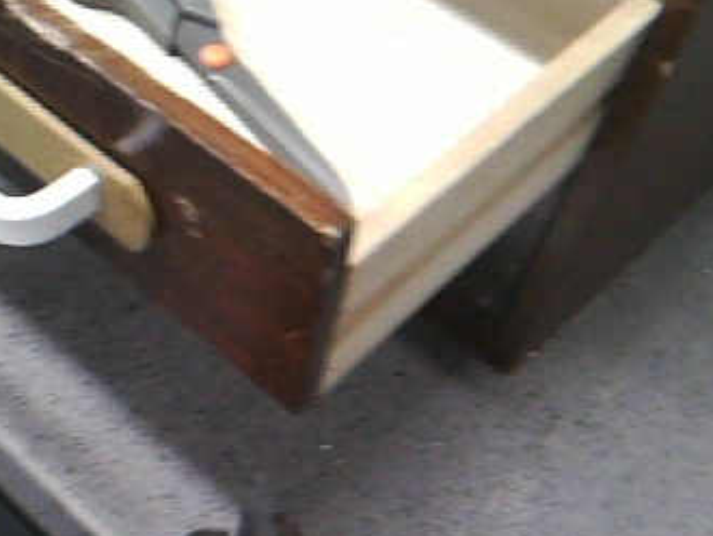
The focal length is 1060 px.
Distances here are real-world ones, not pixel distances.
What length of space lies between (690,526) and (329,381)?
7.72 inches

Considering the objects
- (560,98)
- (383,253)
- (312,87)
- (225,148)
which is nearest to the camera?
(225,148)

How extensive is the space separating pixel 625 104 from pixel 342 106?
9.1 centimetres

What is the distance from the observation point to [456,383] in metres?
0.451

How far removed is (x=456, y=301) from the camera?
17.86 inches

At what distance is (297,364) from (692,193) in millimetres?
311

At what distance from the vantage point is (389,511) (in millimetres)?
403

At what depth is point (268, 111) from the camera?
35.6 centimetres

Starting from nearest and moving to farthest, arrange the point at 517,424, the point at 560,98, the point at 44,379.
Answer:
the point at 560,98 < the point at 44,379 < the point at 517,424

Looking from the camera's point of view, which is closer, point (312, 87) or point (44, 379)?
point (312, 87)

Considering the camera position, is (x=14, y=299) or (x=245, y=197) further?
(x=14, y=299)

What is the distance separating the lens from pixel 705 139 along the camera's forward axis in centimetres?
46.4

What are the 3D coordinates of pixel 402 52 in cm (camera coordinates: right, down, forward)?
(1.6, -7.7, 39.1)

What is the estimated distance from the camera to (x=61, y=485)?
38.3 cm

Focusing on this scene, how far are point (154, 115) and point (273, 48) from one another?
0.135 meters

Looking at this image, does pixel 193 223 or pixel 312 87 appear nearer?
pixel 193 223

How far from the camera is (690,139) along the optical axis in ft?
1.438

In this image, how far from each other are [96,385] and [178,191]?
170 millimetres

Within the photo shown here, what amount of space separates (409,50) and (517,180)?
83 millimetres

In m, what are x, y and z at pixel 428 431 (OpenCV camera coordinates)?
(0.029, 0.066, 0.431)

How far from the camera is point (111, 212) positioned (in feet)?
0.955

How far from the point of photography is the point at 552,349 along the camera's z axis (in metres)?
0.474

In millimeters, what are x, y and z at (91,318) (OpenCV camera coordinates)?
(-110, 21, 436)
